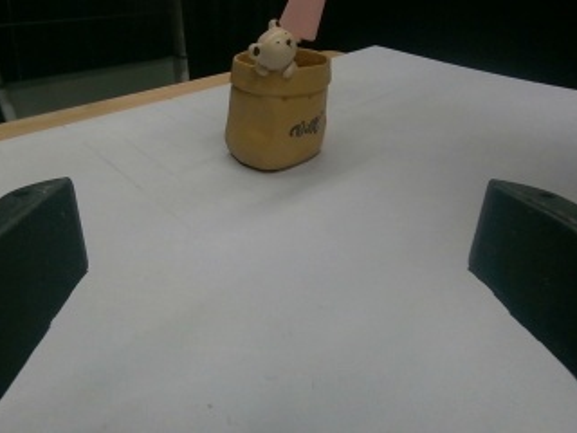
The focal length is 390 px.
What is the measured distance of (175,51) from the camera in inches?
67.74

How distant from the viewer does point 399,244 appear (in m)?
0.244

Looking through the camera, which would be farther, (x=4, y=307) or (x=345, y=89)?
(x=345, y=89)

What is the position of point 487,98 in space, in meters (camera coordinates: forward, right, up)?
(0.478, 0.233, 0.139)

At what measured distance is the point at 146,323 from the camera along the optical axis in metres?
0.179

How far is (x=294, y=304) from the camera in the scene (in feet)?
0.647

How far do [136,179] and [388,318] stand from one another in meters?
0.202

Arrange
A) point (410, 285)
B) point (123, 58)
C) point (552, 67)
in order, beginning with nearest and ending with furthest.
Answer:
1. point (410, 285)
2. point (552, 67)
3. point (123, 58)

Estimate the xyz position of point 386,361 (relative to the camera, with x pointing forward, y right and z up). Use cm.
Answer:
(17.4, 4.2, -6.3)

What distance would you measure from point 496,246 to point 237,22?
2.015 m

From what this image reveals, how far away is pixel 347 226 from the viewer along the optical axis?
0.836ft

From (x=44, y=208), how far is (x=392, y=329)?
0.162 m

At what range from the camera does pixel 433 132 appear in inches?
15.36

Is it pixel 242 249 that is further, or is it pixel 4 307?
pixel 242 249

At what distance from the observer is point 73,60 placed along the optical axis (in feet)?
4.910

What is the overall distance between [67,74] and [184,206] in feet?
5.217

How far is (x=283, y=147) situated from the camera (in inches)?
11.55

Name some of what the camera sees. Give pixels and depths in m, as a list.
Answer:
- holder (278, 112): 0.279 m
